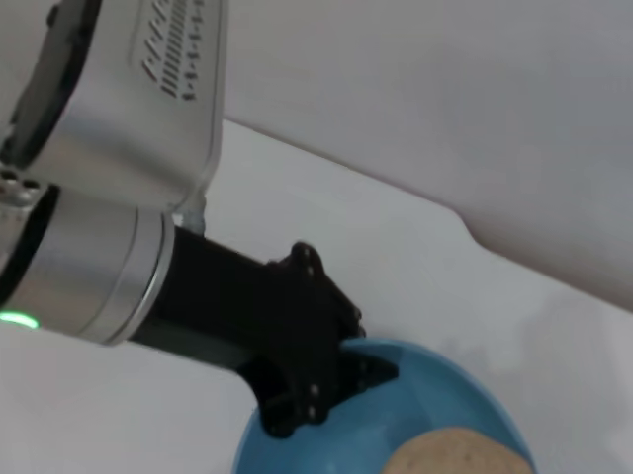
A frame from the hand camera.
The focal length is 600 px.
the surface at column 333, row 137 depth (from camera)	57.7 centimeters
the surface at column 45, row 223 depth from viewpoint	18.5 centimeters
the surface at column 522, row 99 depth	38.0 centimeters
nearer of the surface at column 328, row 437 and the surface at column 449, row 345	the surface at column 328, row 437
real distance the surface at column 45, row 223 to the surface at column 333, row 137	41.4 centimeters
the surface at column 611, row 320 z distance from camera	41.1 centimeters
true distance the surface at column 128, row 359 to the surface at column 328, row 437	24.4 centimeters
